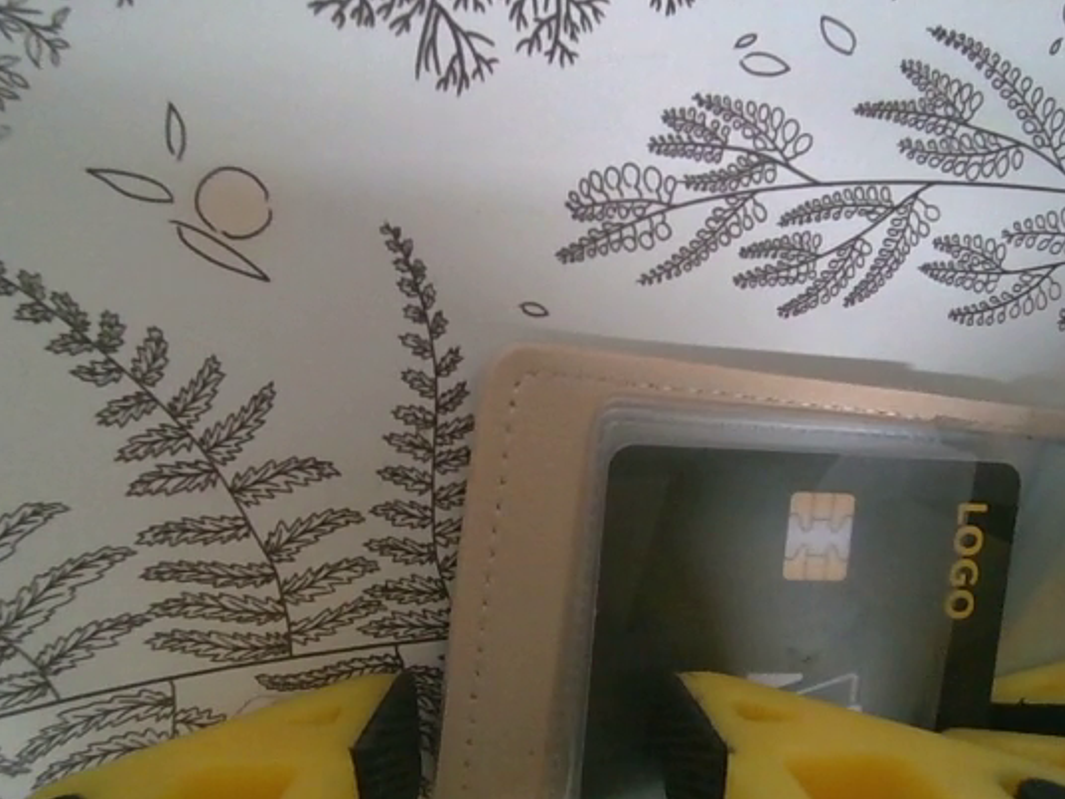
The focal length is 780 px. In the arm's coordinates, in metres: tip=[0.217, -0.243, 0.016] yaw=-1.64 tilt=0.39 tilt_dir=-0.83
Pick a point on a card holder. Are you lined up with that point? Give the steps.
Card holder: at (519, 541)
Going straight down, the gripper lands at: (548, 702)
Offset right in the picture ≈ -0.003 m
Offset up in the picture ≈ 0.021 m
Picture right, in the arm's axes = (cos(yaw), sin(yaw)) = (cos(-1.64), sin(-1.64)) = (-0.069, -0.998)
Picture up, in the arm's axes = (-sin(yaw), cos(yaw)) = (0.998, -0.069)
Move = offset right × picture right + offset up × picture up = -0.003 × (-0.069, -0.998) + 0.021 × (0.998, -0.069) = (0.021, 0.002) m
New position = tip + move = (0.217, -0.243) + (0.021, 0.002) = (0.238, -0.241) m
Length of the move = √(0.021² + 0.002²) = 0.021 m
Lined up (within 0.02 m)? 0.021 ≥ 0.02, so no
